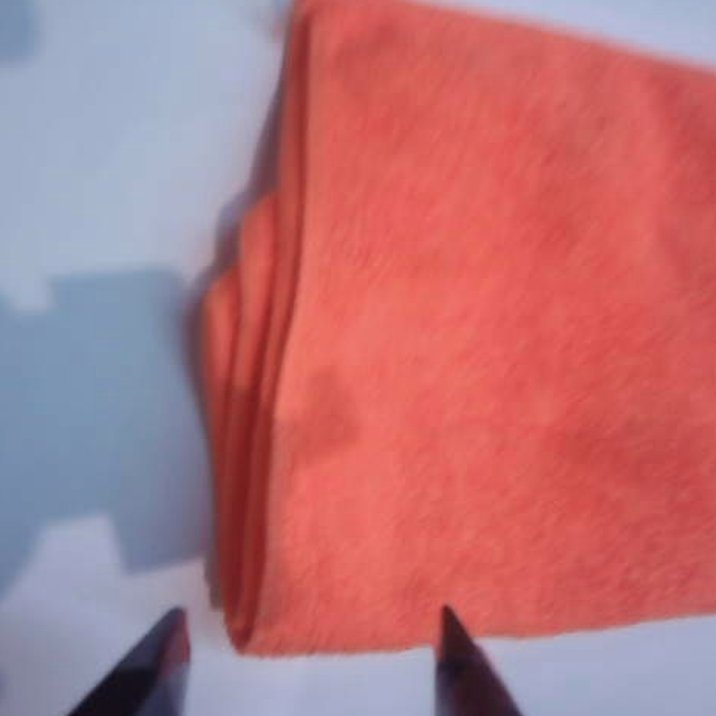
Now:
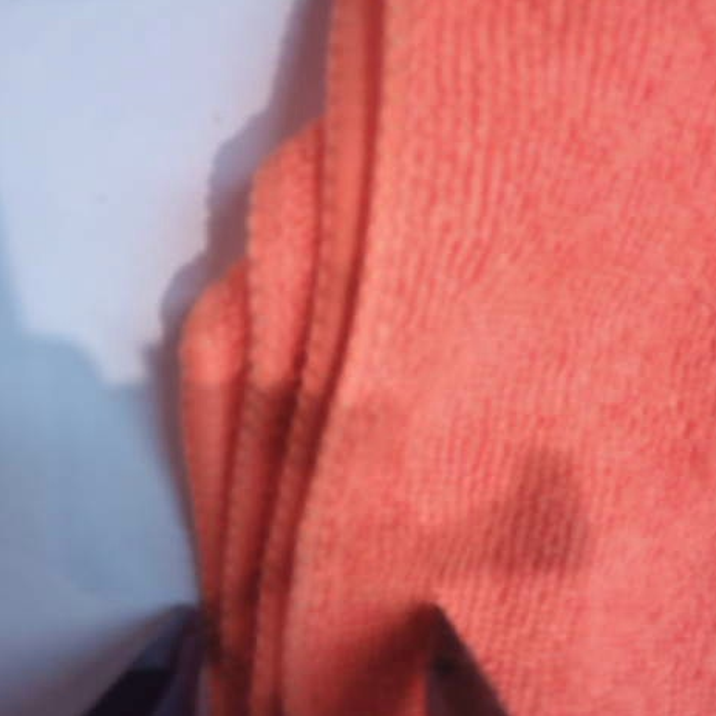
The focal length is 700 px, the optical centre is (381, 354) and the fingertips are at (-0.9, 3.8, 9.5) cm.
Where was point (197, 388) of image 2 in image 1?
[212, 334]
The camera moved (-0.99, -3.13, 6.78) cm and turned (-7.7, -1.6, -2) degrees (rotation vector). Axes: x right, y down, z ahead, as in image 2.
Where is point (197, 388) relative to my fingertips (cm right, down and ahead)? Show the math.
Match in image 1: (212, 334)
Lens distortion: small
Corrected for the turn = (212, 334) rotated by (7.7, 1.6, 2) degrees = (233, 234)
Shift in y = 234 - 388 = -154 px
Pixels from centre = 234 - 354 = -120 px
Depth = (focal length * move down - pixels from centre * move ahead) / shift = (700 * (-3.13) - (-120) * 6.78) / (-154) = (-2191 - (-813.6)) / (-154) = -1377.4 / (-154) = 8.9 cm
Right of the camera = (x - centre x) * depth / focal length = (197 - 381) * 8.9 / 700 = -2.3 cm
Down from the camera = (y - centre y) * depth / focal length = (388 - 354) * 8.9 / 700 = 0.4 cm
Offset = (right, down, depth) - fingertips = (-2.3, 0.4, 8.9) - (-0.9, 3.8, 9.5) = (-1.4, -3.4, -0.6) cm
If I closed now, would that point be between the fingertips? no
